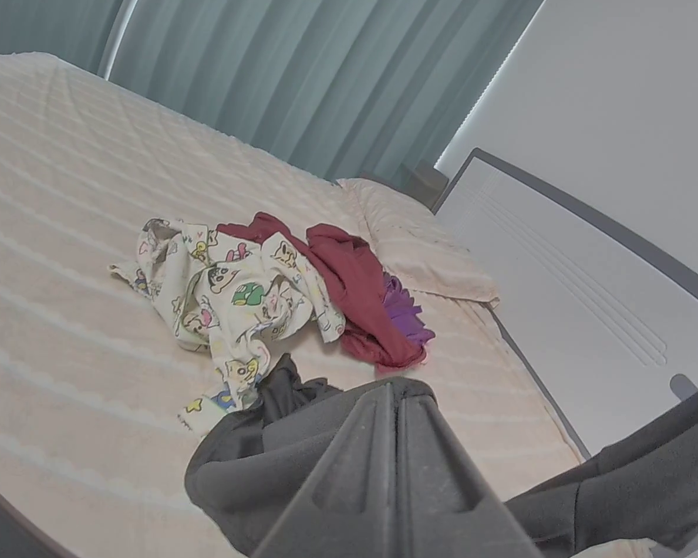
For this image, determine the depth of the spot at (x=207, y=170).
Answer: It's 782 mm away.
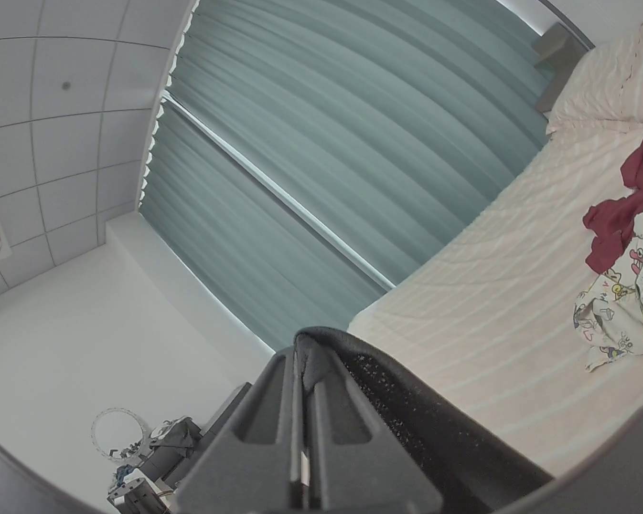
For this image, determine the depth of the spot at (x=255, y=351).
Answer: It's 2532 mm away.
